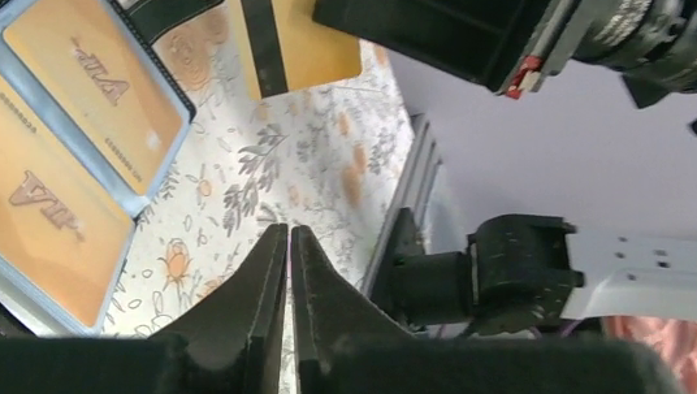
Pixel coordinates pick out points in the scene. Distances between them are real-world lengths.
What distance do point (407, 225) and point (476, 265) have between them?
116 mm

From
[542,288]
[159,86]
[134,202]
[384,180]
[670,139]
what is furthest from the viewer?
[670,139]

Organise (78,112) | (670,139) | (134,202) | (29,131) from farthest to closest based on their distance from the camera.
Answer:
1. (670,139)
2. (134,202)
3. (78,112)
4. (29,131)

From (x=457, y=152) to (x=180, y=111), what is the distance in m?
0.569

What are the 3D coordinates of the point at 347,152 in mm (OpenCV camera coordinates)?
(-2, -40, 495)

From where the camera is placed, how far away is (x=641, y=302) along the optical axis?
0.444 m

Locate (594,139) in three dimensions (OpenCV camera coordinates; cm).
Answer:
(30.8, -7.3, 72.9)

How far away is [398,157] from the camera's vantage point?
63.4cm

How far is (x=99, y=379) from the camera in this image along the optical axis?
1.24 inches

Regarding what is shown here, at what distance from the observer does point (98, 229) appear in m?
0.206

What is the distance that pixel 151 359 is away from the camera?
32 millimetres

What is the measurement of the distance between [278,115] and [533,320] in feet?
0.829

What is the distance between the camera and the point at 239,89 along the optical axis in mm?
348

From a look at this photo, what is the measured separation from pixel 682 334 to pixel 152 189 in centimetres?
91.3

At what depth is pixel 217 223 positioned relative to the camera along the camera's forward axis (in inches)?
11.92

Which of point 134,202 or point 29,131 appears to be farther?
point 134,202

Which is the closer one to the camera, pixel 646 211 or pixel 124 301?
pixel 124 301

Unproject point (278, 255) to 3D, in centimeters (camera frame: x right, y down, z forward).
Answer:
(-1.5, 1.2, 11.6)

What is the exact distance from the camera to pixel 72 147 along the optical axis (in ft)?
0.666

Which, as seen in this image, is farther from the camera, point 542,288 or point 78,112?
point 542,288

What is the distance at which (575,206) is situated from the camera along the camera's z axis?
0.787 m

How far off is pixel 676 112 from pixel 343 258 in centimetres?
47.9

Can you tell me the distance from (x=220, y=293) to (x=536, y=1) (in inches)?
7.57
